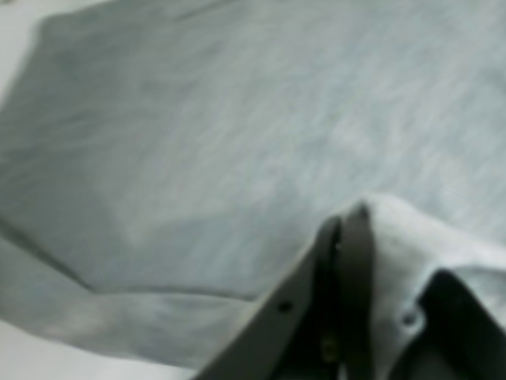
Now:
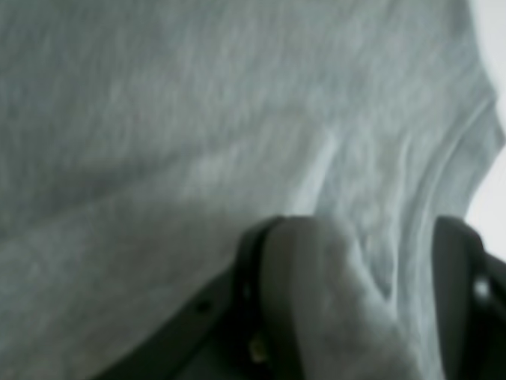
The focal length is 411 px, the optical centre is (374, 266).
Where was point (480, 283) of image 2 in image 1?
on the gripper
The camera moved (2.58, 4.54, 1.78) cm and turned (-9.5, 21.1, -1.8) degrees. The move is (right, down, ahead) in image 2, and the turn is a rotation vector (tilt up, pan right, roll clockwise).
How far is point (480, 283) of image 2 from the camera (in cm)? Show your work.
Match in image 1: it moves with the camera, so can't triangulate
Depth by eye ≈ 8.8 cm
